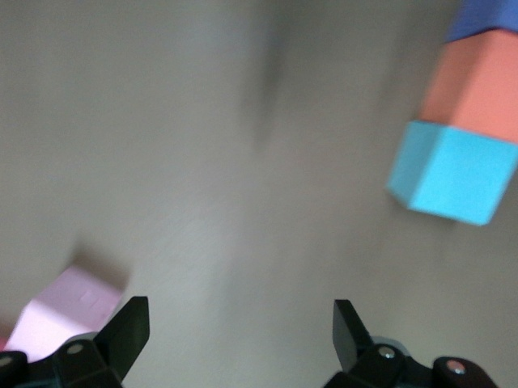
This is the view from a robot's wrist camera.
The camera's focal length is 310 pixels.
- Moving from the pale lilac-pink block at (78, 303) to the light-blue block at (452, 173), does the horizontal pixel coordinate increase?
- Yes.
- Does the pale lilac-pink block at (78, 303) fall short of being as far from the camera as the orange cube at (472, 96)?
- No.
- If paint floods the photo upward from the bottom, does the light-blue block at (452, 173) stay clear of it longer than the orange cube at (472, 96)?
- No.
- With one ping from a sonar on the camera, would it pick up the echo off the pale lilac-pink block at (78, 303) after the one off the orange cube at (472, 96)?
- Yes.
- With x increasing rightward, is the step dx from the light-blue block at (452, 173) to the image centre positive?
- No.
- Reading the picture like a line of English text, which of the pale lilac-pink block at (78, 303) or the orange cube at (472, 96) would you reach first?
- The pale lilac-pink block.
